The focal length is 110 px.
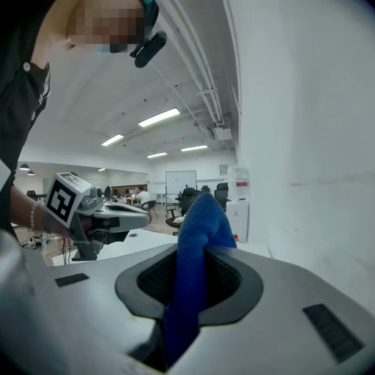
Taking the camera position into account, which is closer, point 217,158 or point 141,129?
point 141,129

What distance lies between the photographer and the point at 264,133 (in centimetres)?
49.7

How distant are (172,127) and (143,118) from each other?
3.717ft

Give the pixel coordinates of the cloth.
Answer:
(197,249)

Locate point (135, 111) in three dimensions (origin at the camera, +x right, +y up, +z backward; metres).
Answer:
(-1.726, 2.479, -3.069)

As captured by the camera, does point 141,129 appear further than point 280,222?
Yes

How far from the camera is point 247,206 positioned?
4.045 feet

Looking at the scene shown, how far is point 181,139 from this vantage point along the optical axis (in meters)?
5.011

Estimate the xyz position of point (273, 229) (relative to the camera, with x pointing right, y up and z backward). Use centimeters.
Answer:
(38.7, -19.3, -40.3)

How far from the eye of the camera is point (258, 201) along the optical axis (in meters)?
0.777

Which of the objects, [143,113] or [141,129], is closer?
[143,113]

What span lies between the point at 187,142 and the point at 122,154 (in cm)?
345.5

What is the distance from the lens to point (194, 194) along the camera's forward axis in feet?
7.132

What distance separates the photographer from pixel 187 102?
9.076ft

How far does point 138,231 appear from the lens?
73.5 cm

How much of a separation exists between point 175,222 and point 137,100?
3.447 m

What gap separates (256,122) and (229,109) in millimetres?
3096

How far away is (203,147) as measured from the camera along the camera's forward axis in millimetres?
4704
